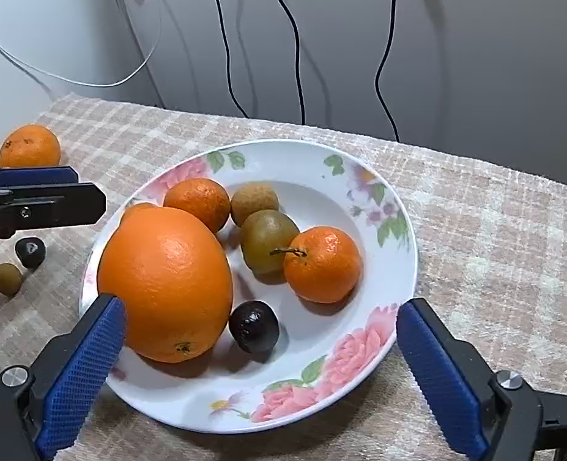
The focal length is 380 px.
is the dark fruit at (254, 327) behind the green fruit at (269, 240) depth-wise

No

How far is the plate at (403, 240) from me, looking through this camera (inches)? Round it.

7 in

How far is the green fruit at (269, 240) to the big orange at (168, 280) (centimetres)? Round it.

6 cm

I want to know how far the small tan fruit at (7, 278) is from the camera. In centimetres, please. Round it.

23 cm

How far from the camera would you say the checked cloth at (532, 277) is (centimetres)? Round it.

18 cm

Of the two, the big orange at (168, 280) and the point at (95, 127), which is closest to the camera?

The big orange at (168, 280)

